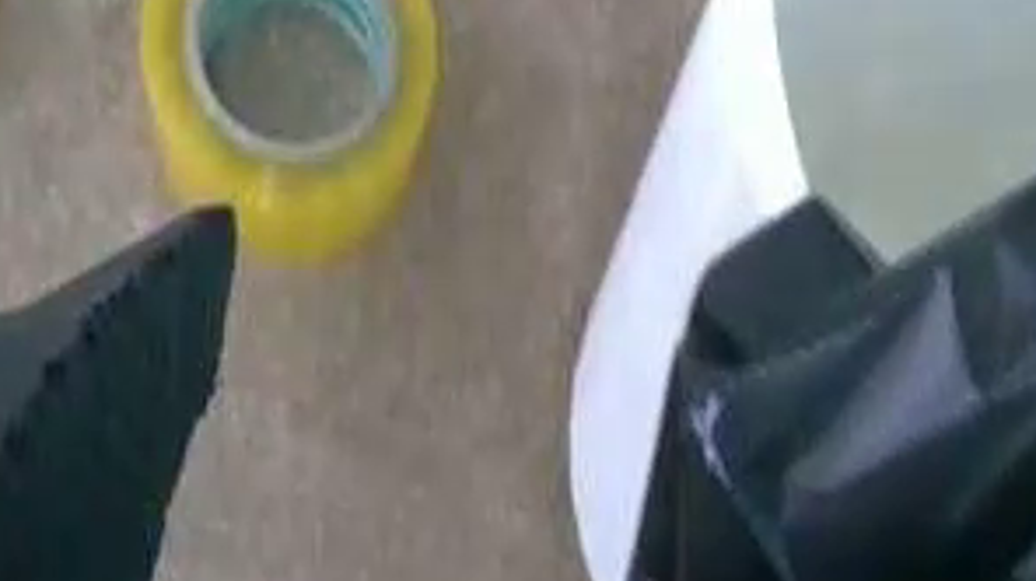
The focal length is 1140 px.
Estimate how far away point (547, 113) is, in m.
0.55
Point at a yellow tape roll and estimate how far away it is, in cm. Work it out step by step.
Location: (306, 208)
Edges: (141, 70), (435, 70)
Size in the image = 435 − 141 = 294 px
True size ≈ 11.9 cm
Depth = focal length × true size ÷ size in the image = 1140 × 11.9 ÷ 294 = 46.1 cm
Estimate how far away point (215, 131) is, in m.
0.46
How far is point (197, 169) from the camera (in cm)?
45.6
